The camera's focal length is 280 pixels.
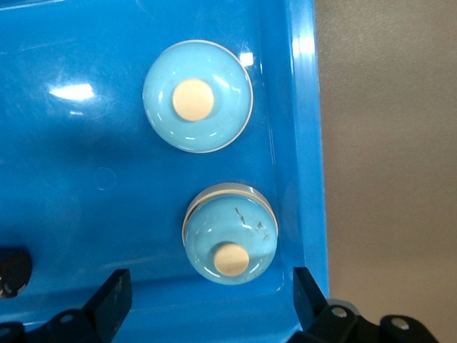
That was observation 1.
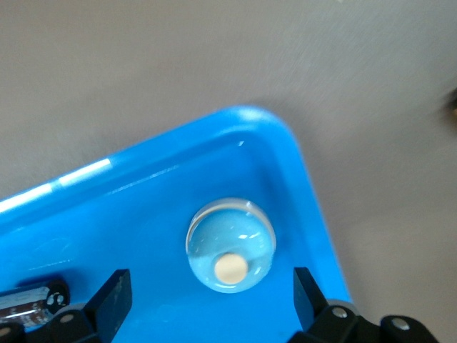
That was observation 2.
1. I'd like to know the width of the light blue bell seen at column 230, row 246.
Approximately 0.062 m
